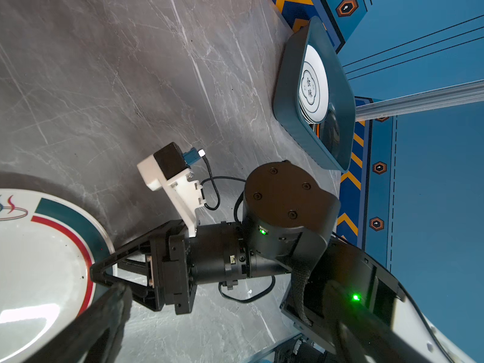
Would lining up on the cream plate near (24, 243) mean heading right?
No.
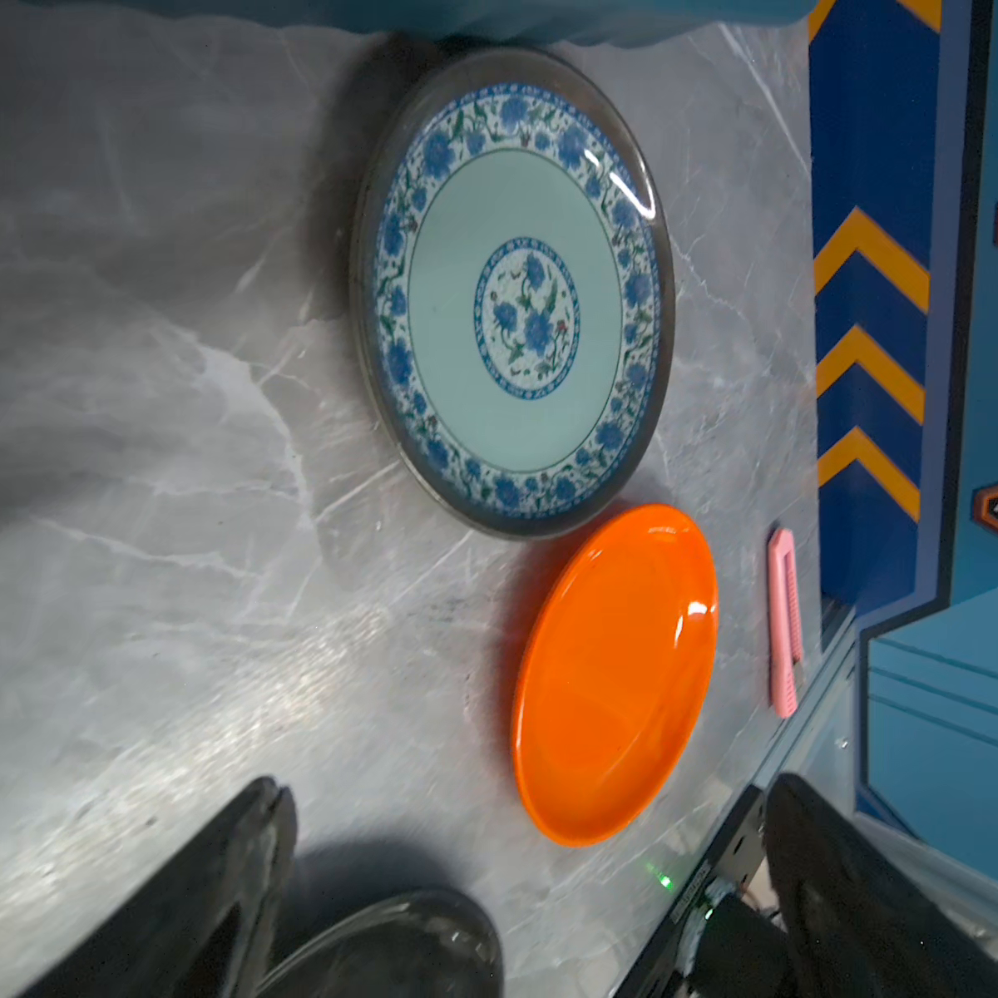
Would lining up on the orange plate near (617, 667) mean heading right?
Yes.
